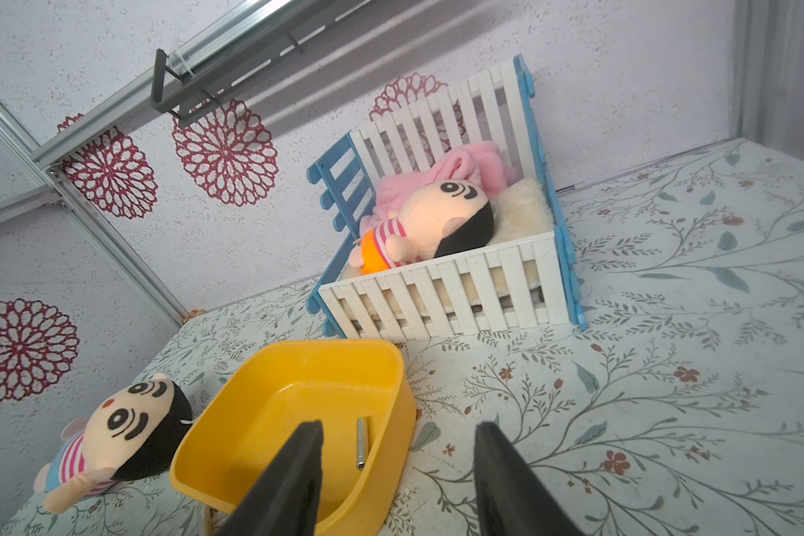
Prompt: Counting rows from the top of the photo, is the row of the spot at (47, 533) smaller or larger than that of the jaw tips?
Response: larger

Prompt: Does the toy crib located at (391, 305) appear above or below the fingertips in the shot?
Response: above

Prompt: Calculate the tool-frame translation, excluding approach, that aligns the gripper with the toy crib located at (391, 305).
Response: left by 7 millimeters and down by 133 millimeters

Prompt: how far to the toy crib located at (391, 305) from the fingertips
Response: 295 millimeters

